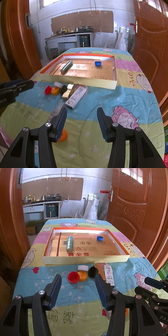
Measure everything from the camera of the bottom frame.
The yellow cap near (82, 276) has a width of 23 millimeters.
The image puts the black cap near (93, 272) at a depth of 227 millimeters.
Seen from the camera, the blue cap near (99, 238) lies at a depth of 362 millimeters.
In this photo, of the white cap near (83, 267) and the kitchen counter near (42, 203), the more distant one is the kitchen counter.
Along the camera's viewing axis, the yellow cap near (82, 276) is 218 millimeters out.
